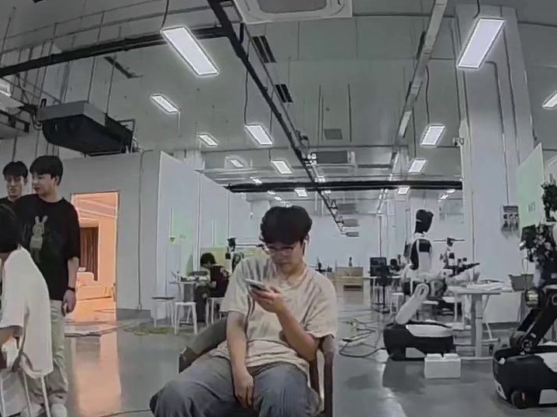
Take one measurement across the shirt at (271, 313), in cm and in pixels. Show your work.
True size ≈ 47.9 cm
Opposite edges: (224, 310), (336, 318)
Size in the image = √((336 − 224)² + (318 − 310)²) = 112 px
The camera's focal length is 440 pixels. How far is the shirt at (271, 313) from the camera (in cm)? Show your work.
Distance from the camera = focal length × true size / size in the image = 440 × 47.9 / 112 = 188.2 cm
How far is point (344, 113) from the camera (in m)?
8.411
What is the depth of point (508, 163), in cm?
611.3
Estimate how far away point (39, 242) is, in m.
2.306
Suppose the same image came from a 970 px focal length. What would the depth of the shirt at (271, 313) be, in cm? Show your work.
Distance from the camera = focal length × true size / size in the image = 970 × 47.9 / 112 = 414.8 cm
